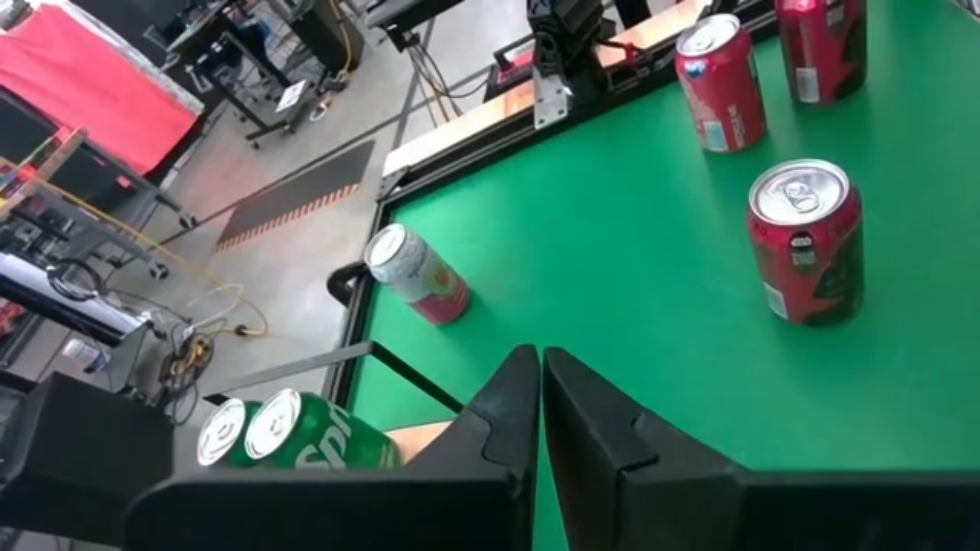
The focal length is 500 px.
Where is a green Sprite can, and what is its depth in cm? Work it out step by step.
Position in the image: (303, 435)
Edges: (249, 427), (379, 431)
Size in the image = √((379 - 249)² + (431 - 427)²) = 130 px
Real size ≈ 10.4 cm
Distance = focal length × real size / size in the image = 500 × 10.4 / 130 = 40.0 cm
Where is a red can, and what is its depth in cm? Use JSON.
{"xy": [712, 60], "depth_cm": 43.5}
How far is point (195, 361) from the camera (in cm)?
271.1
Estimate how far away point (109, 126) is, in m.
4.508
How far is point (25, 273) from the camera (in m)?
2.692
